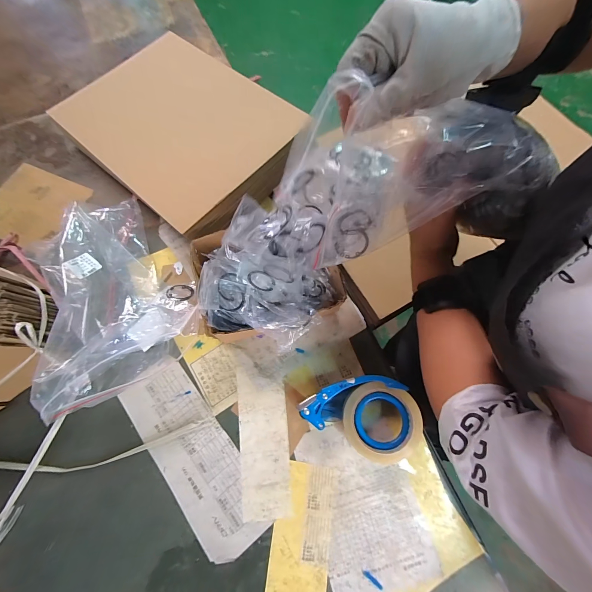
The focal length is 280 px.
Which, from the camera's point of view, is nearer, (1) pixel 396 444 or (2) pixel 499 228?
(2) pixel 499 228

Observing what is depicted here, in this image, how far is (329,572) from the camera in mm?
370

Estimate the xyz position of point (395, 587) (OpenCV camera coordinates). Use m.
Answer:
(0.130, 0.381, 0.362)

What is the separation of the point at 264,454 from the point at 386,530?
0.196 metres

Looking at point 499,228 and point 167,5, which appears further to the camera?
point 167,5

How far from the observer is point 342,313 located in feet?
1.574

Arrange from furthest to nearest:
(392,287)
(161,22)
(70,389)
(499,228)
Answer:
(161,22)
(392,287)
(70,389)
(499,228)

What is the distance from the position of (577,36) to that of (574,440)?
0.309 meters

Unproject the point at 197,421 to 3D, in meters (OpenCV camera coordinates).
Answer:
(-0.153, 0.195, 0.428)

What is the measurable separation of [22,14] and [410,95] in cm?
116.1

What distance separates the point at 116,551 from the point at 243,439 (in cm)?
21.9

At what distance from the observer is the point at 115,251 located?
0.449m

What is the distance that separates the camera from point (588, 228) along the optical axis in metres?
0.179

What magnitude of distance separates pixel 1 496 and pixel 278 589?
41.3 centimetres

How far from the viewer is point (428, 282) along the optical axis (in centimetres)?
30.9

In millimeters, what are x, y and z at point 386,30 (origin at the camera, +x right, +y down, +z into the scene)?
(62, -182, 189)

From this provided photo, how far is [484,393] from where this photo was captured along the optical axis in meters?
0.254

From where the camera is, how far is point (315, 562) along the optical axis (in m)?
0.373

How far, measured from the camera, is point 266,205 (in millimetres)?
549

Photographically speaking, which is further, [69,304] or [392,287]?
[392,287]

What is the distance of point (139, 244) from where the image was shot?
49.1 cm

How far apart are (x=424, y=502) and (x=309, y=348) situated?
0.268 m

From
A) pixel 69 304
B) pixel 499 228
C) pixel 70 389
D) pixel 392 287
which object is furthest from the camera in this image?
pixel 392 287
